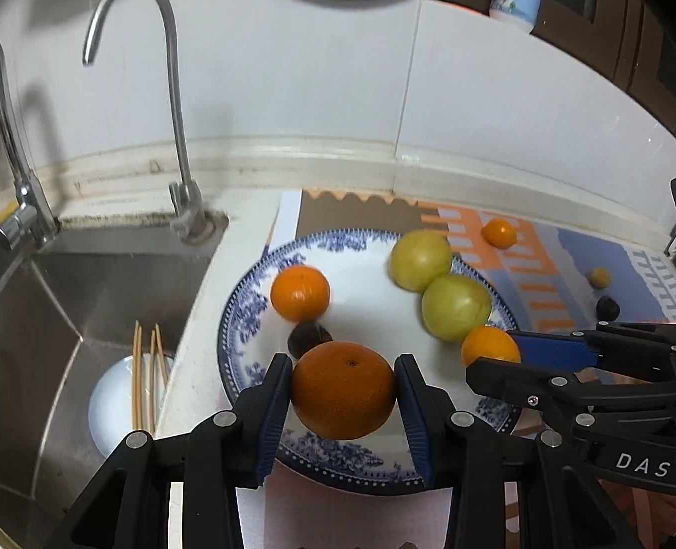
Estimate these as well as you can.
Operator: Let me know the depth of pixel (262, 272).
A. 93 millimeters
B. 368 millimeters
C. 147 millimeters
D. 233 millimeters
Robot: D.
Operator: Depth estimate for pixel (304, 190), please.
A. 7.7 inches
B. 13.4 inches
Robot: B.
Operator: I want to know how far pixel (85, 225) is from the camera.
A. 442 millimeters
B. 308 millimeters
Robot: B.
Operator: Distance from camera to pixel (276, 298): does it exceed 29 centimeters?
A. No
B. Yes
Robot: A.
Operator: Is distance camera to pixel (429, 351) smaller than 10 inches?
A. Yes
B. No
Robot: A.
